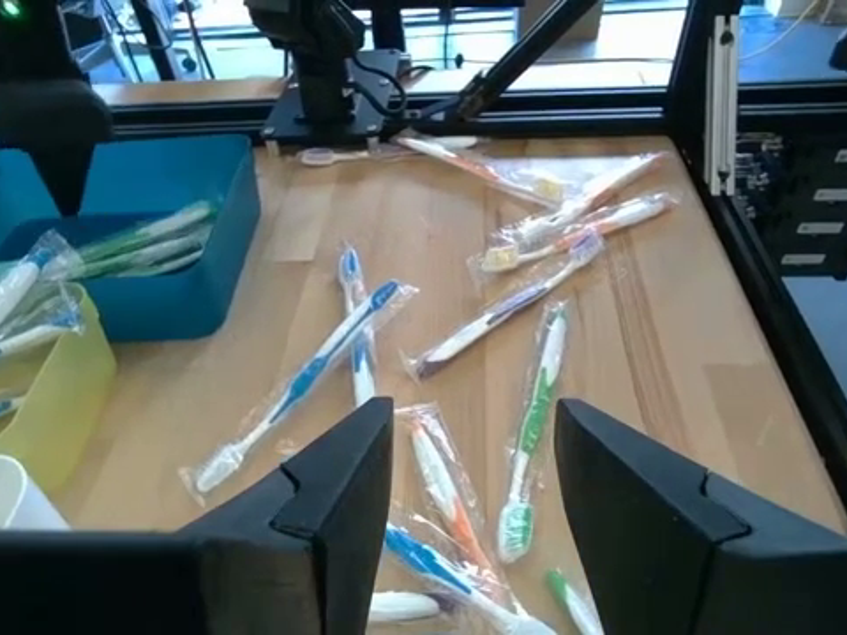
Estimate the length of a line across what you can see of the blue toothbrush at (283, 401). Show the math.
Actual span ≈ 18.7 cm
Edge pixels: (196, 490), (399, 284)
Span in the image = √((399 − 196)² + (490 − 284)²) = 289 px
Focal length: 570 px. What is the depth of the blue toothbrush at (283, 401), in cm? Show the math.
Depth = focal length × actual span ÷ span in the image = 570 × 18.7 ÷ 289 = 36.9 cm
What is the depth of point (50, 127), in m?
0.323
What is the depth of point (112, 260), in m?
0.467
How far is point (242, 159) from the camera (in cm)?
46.1
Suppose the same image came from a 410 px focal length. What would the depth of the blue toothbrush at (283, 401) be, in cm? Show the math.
Depth = focal length × actual span ÷ span in the image = 410 × 18.7 ÷ 289 = 26.5 cm
